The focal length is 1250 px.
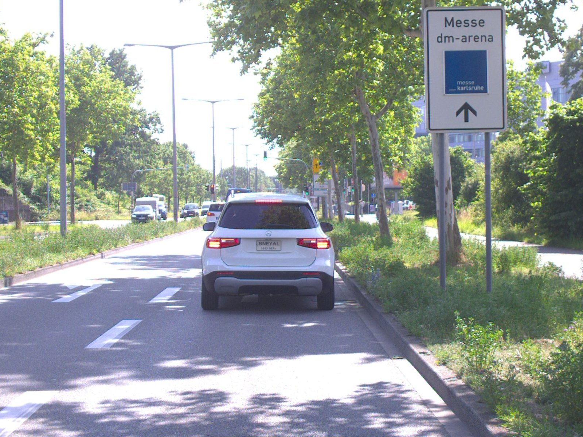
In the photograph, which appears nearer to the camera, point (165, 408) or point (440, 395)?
point (165, 408)

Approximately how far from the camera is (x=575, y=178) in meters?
40.8

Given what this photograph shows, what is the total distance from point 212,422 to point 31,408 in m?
1.49

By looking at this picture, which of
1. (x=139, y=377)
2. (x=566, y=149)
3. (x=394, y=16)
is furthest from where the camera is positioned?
(x=566, y=149)

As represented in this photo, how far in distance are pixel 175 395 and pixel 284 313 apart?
6971 mm

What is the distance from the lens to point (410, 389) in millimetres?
10039

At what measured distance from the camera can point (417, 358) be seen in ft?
38.4

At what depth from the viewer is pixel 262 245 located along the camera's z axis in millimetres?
16213

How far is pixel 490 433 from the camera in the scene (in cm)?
766

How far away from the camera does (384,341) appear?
13.6m

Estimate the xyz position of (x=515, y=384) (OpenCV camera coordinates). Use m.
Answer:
(1.64, 1.21, 9.18)

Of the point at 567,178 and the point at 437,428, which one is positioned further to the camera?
the point at 567,178

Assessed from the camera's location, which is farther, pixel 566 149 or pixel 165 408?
pixel 566 149

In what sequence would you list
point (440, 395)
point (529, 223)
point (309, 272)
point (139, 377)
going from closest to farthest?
point (440, 395), point (139, 377), point (309, 272), point (529, 223)

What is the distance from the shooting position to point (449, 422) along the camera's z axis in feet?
27.8

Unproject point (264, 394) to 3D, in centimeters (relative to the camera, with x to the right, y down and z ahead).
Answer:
(-21, 137, 980)

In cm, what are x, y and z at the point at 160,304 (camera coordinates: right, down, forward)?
(-194, 127, 1846)

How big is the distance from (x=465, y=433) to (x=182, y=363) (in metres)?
4.24

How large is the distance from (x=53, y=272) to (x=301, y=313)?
9.88 metres

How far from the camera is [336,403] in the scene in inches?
367

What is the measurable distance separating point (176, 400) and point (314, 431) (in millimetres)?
1655

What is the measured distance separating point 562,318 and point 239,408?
19.0 feet

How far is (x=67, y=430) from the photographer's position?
8.24 m
